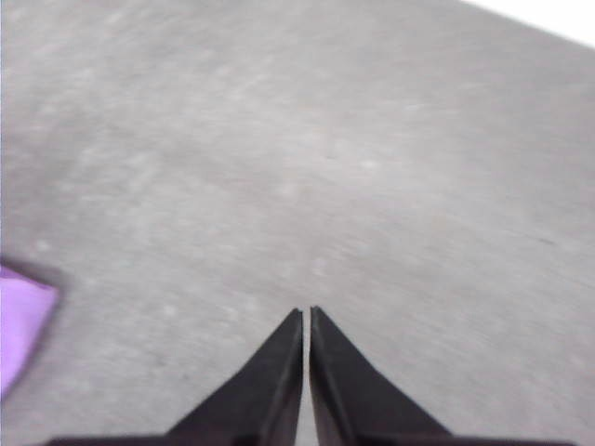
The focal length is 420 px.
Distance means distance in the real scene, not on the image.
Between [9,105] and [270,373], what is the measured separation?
46.2 centimetres

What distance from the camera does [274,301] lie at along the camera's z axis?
362 mm

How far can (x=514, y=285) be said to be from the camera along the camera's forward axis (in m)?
0.39

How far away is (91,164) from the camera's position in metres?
0.40

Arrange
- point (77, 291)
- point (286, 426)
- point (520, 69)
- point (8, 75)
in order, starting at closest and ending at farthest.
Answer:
point (286, 426)
point (77, 291)
point (8, 75)
point (520, 69)

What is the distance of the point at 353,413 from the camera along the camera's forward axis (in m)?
0.07

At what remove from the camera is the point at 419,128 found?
449 millimetres

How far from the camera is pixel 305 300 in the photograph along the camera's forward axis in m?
0.36

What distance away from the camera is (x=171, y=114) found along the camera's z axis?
0.43 meters

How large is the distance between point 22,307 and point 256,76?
307mm

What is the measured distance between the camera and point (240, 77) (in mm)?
456

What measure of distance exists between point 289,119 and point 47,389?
31.9 centimetres

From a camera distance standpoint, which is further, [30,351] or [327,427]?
[30,351]

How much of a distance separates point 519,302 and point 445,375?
0.10m

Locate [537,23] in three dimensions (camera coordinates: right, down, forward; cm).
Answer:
(28.8, -24.6, 52.4)

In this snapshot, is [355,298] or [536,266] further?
[536,266]

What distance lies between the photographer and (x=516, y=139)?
0.45 meters

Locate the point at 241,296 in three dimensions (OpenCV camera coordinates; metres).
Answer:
(-0.055, 0.065, 0.361)

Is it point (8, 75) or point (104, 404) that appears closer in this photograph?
point (104, 404)

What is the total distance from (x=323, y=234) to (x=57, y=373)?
0.796 feet

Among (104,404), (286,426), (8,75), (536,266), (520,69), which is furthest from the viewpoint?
(520,69)

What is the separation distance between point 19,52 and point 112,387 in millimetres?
364

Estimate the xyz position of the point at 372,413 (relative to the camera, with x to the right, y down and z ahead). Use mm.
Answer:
(11, 33, 72)
